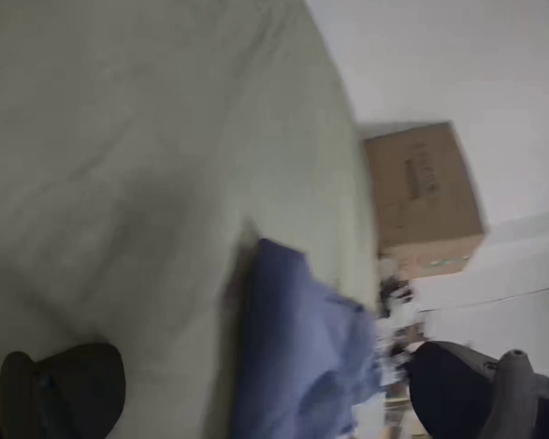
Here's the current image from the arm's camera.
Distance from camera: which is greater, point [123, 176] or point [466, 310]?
Given point [123, 176] and point [466, 310], the farther one from the lens is point [466, 310].
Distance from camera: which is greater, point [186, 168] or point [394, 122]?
Given point [186, 168] and point [394, 122], the farther one from the lens is point [394, 122].
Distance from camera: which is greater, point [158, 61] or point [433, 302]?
Given point [158, 61] and point [433, 302], the farther one from the lens is point [433, 302].
